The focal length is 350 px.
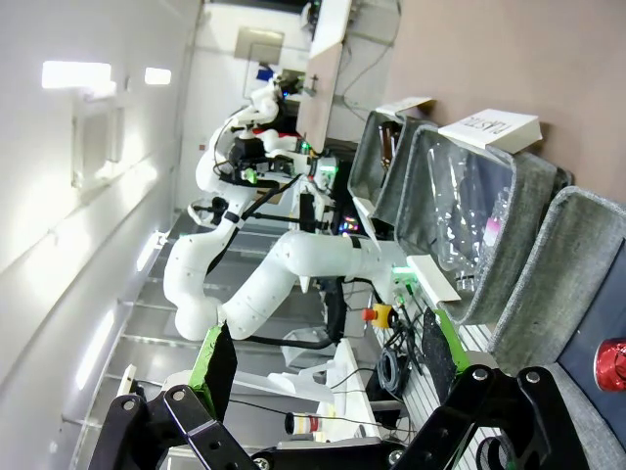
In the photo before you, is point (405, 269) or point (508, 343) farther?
point (405, 269)

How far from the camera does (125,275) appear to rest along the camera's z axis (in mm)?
3873

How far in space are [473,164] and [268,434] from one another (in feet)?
9.312

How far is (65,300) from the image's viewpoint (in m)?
2.561

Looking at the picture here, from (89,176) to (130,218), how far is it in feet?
3.715

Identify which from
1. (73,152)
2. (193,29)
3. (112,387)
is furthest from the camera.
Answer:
(193,29)

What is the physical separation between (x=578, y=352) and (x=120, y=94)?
4.089 metres

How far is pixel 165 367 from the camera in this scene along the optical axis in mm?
3457

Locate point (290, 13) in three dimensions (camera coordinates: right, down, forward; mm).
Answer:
(-370, -3704, 4988)

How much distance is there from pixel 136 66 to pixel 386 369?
4.056 metres

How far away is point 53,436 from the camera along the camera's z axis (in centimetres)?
209.3

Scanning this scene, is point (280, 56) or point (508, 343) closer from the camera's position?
point (508, 343)

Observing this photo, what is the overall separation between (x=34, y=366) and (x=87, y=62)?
259.5 centimetres

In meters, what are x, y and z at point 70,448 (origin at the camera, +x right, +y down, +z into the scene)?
(-2.112, 1.811, 2.212)

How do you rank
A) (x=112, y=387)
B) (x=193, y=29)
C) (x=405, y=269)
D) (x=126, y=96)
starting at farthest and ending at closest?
(x=193, y=29), (x=126, y=96), (x=112, y=387), (x=405, y=269)

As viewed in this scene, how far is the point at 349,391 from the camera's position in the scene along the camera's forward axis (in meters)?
1.091

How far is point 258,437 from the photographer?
2653 millimetres

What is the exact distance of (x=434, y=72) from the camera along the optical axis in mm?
706

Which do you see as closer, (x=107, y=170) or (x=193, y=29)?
(x=107, y=170)

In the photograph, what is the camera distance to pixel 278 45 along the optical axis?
203.06 inches

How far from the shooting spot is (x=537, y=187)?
340 mm

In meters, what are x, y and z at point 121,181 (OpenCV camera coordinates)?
(-2.120, -0.663, 3.546)

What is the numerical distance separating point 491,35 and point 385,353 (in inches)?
34.76
